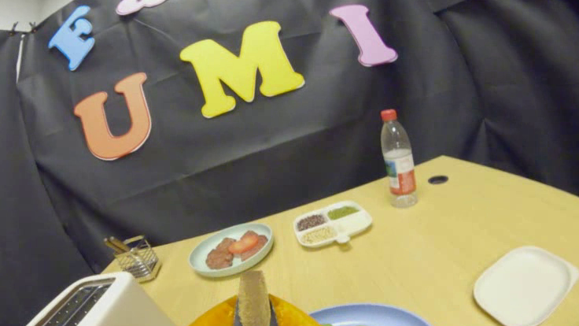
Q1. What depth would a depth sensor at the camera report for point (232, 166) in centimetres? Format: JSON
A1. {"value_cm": 79.4}

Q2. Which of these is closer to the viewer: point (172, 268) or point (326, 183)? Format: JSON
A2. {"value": "point (172, 268)"}

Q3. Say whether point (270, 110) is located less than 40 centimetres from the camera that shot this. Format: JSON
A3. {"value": false}

